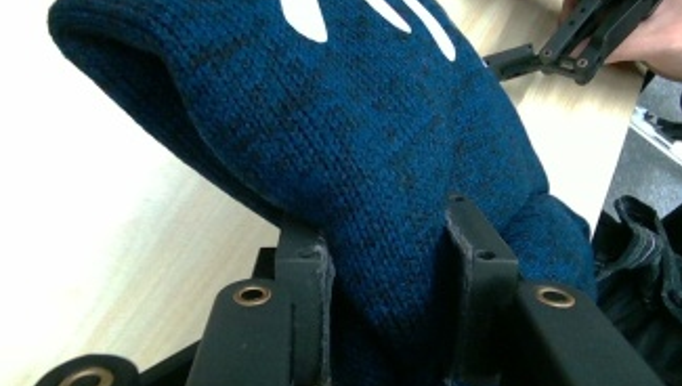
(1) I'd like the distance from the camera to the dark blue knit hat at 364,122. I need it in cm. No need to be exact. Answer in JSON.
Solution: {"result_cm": 9}
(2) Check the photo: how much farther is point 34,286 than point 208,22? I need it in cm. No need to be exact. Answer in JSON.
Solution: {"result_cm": 13}
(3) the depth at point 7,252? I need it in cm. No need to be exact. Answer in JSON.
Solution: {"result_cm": 21}
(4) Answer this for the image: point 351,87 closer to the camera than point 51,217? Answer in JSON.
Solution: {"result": true}
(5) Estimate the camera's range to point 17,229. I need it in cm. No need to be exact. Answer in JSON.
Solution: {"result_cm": 21}
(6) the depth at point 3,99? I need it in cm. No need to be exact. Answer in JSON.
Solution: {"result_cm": 23}
